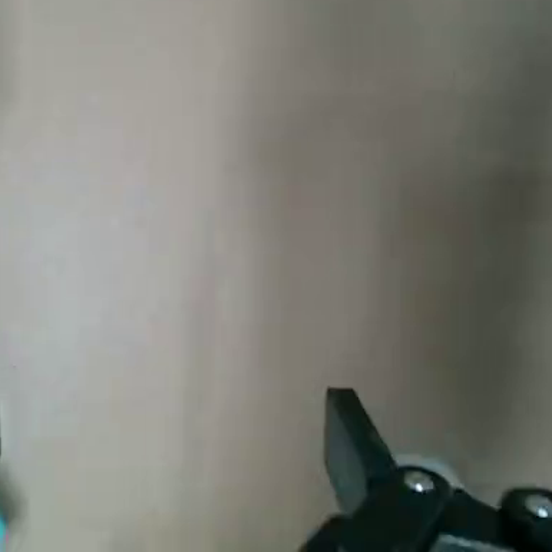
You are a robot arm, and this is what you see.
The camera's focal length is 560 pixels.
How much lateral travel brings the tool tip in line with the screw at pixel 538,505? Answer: 6.5cm right.
